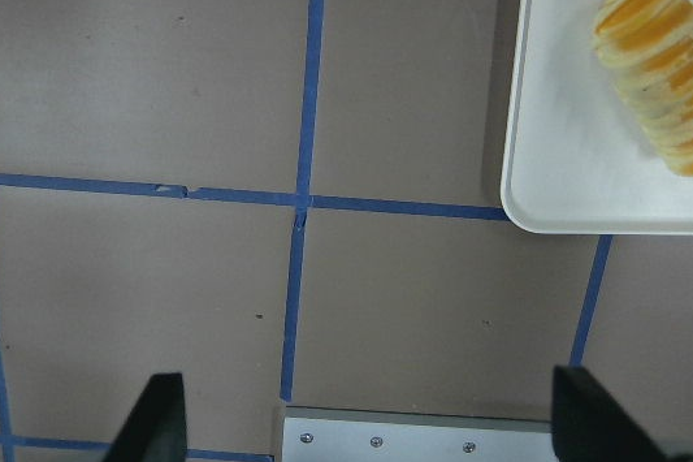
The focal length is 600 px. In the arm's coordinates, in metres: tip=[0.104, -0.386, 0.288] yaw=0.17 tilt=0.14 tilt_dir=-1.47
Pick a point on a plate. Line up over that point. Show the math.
Plate: pixel (584, 171)
Spot straight below the gripper: (339, 143)
Offset right in the image ≈ 0.181 m
Offset up in the image ≈ -0.027 m
Image right, in the arm's axes = (cos(yaw), sin(yaw)) = (cos(0.17), sin(0.17)) = (0.986, 0.169)
Image up, in the arm's axes = (-sin(yaw), cos(yaw)) = (-0.169, 0.986)
Move = offset right × image right + offset up × image up = 0.181 × (0.986, 0.169) + (-0.027) × (-0.169, 0.986) = (0.183, 0.004) m
Goal = tip + move = (0.104, -0.386) + (0.183, 0.004) = (0.287, -0.382) m
Length of the move = √(0.183² + 0.004²) = 0.183 m
Lined up before the move (within 0.02 m)? 0.183 ≥ 0.02, so no
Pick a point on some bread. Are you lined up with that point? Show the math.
Bread: pixel (662, 59)
Spot straight below the gripper: (339, 143)
Offset right in the image ≈ 0.206 m
Offset up in the image ≈ 0.059 m
Image right, in the arm's axes = (cos(yaw), sin(yaw)) = (cos(0.17), sin(0.17)) = (0.986, 0.169)
Image up, in the arm's axes = (-sin(yaw), cos(yaw)) = (-0.169, 0.986)
Move = offset right × image right + offset up × image up = 0.206 × (0.986, 0.169) + 0.059 × (-0.169, 0.986) = (0.193, 0.093) m
Goal = tip + move = (0.104, -0.386) + (0.193, 0.093) = (0.297, -0.293) m
Length of the move = √(0.193² + 0.093²) = 0.214 m
Lined up (within 0.02 m)? 0.214 ≥ 0.02, so no
